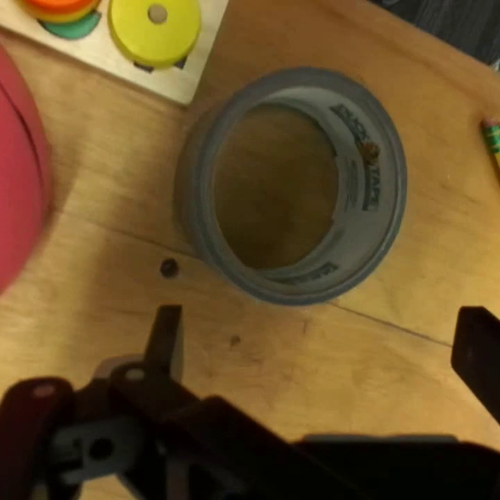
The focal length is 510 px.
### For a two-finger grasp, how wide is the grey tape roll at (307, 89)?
Roughly 93 millimeters

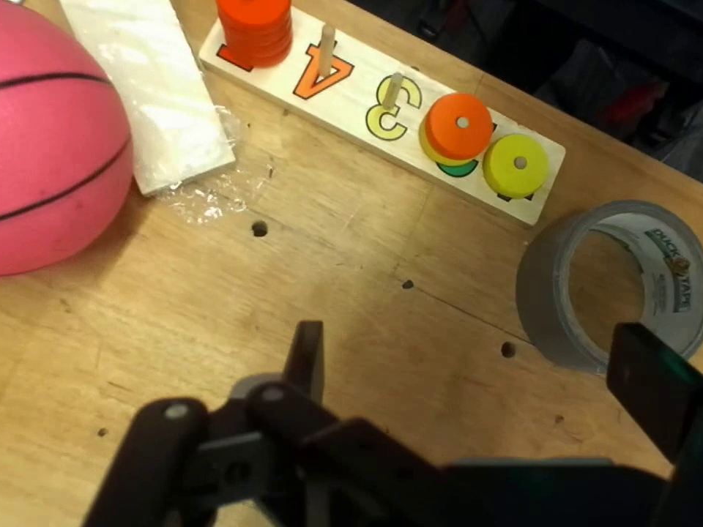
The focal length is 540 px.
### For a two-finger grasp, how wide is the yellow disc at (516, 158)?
Roughly 38 millimeters

